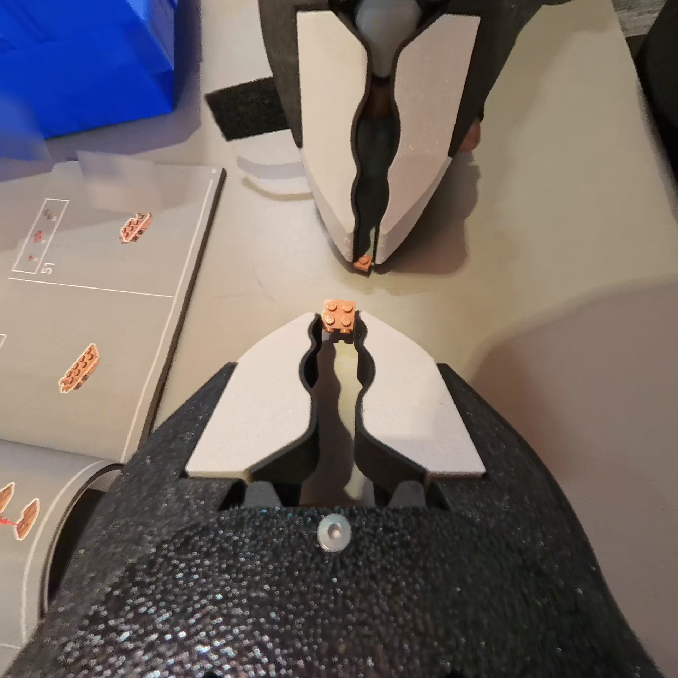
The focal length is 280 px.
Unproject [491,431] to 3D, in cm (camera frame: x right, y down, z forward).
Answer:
(3.8, 2.3, 7.2)

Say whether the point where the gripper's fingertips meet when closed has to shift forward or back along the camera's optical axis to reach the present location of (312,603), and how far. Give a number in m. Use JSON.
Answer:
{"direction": "back", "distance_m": 0.102}

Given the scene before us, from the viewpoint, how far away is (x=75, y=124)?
204 mm

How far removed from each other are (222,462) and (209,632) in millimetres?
29

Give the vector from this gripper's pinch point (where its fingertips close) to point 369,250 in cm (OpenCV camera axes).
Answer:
(1.9, -4.1, 2.2)

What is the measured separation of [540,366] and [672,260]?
3.53 inches

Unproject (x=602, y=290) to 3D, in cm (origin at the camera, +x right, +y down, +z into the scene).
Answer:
(13.4, -2.5, 14.5)

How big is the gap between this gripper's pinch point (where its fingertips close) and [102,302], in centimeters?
14.3

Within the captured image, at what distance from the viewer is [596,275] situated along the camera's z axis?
0.483 feet

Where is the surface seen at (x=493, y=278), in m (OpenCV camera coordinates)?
(0.083, -0.033, 0.153)

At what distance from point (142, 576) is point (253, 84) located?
0.639 feet

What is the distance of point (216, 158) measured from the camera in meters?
0.193

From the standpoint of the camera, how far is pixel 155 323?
0.531 feet

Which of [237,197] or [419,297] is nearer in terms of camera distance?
[419,297]

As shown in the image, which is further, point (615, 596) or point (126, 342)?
point (126, 342)

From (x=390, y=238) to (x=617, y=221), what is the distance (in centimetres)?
12.6

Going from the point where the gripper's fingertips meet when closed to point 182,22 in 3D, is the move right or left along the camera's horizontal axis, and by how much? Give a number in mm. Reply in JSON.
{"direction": "left", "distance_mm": 127}

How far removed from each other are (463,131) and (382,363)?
10.0cm

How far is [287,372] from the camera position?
0.295 feet

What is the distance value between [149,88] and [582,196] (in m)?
0.277

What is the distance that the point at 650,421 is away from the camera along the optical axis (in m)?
0.128

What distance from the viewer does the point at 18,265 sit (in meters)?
0.183

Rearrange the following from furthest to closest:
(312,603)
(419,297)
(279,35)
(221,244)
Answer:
1. (221,244)
2. (419,297)
3. (279,35)
4. (312,603)

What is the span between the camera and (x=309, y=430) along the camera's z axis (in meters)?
0.071

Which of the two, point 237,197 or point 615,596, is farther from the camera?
point 237,197

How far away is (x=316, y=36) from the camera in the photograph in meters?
0.105

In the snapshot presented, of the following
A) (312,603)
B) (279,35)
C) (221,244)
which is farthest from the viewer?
(221,244)
